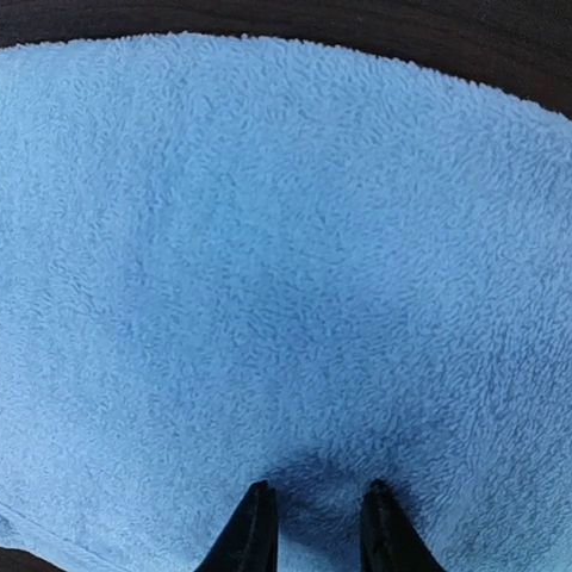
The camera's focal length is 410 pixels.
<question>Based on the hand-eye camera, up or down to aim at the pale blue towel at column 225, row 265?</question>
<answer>up</answer>
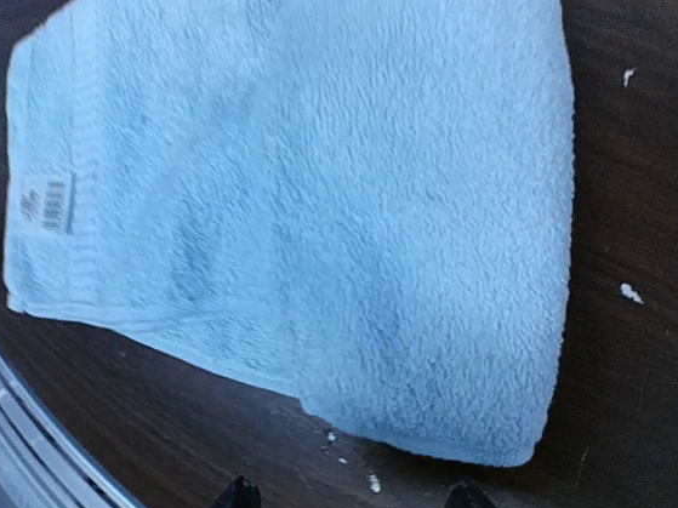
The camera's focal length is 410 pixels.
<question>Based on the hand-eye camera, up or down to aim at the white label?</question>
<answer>up</answer>
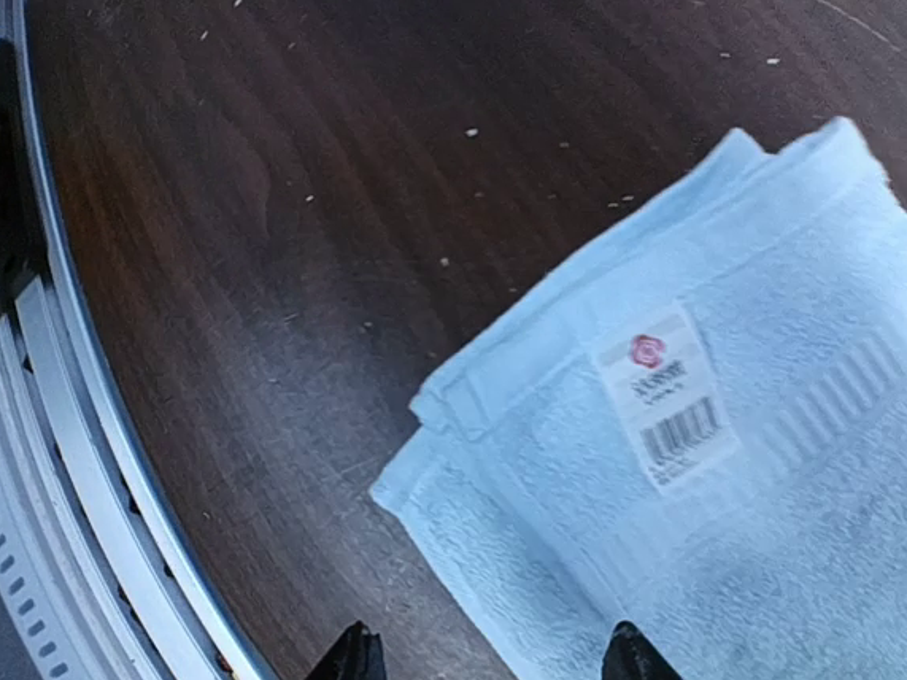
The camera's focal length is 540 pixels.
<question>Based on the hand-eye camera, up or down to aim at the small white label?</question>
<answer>up</answer>
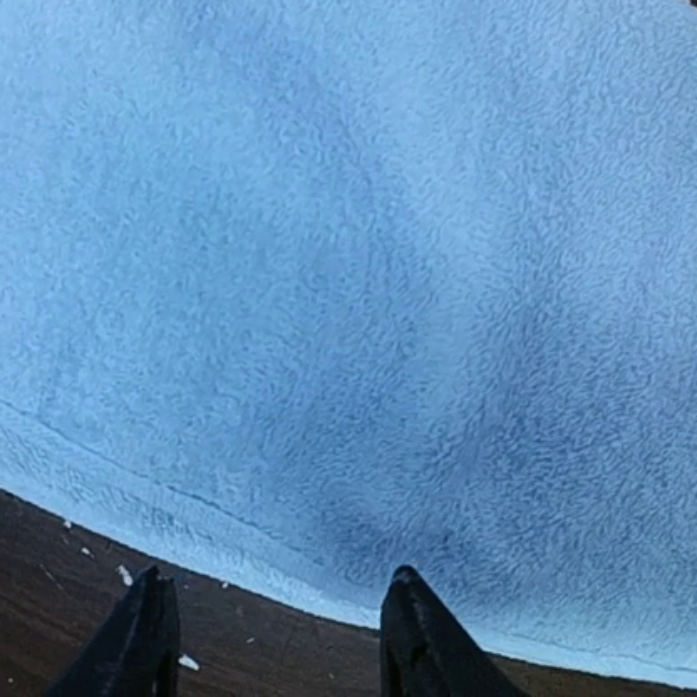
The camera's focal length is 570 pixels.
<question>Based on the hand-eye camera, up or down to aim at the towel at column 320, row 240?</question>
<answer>up</answer>
